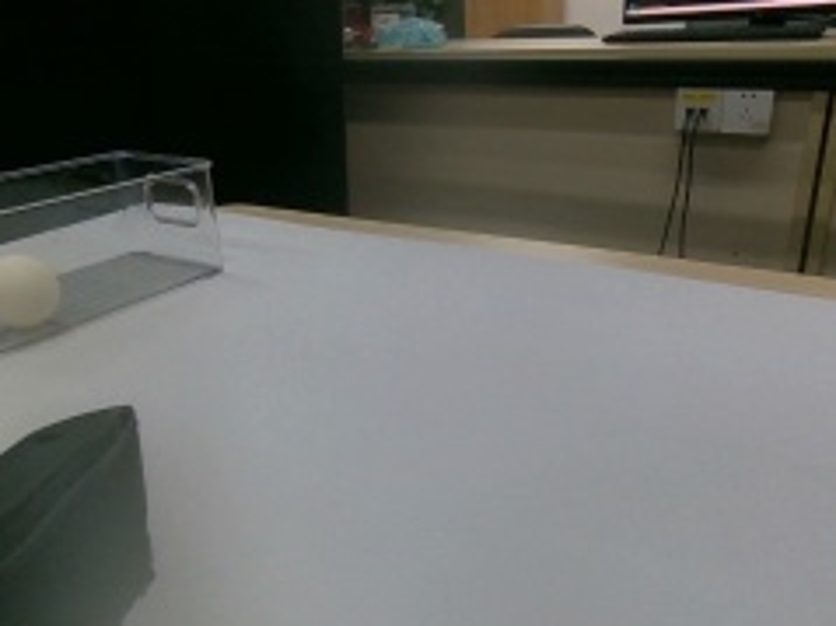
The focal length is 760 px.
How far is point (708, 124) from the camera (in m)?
1.447
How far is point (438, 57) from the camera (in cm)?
166.8
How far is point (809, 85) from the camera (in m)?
1.354
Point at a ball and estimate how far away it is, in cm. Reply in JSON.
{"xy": [19, 281], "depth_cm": 39.5}
